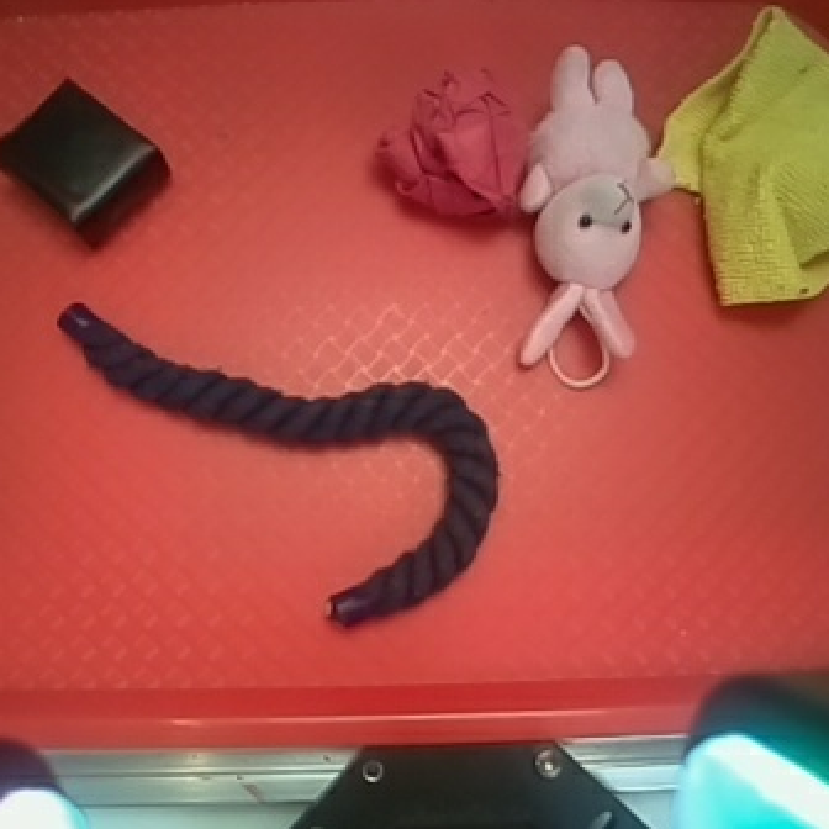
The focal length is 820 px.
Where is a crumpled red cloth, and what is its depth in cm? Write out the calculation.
Position in the image: (455, 144)
Edges: (378, 149), (523, 141)
Apparent span = √((523 − 378)² + (149 − 141)²) = 145 px
True span ≈ 5.1 cm
Distance = focal length × true span ÷ apparent span = 820 × 5.1 ÷ 145 = 28.8 cm
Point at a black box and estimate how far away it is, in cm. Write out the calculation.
Position in the image: (80, 159)
Edges: (29, 116), (134, 206)
Apparent span = √((134 − 29)² + (206 − 116)²) = 138 px
True span ≈ 4.9 cm
Distance = focal length × true span ÷ apparent span = 820 × 4.9 ÷ 138 = 29.1 cm
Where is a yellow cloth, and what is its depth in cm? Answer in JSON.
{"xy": [783, 159], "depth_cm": 27.6}
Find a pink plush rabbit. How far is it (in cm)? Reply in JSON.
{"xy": [590, 201], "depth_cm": 27.3}
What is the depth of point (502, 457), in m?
0.29
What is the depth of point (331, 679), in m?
0.29
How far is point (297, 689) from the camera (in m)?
0.29
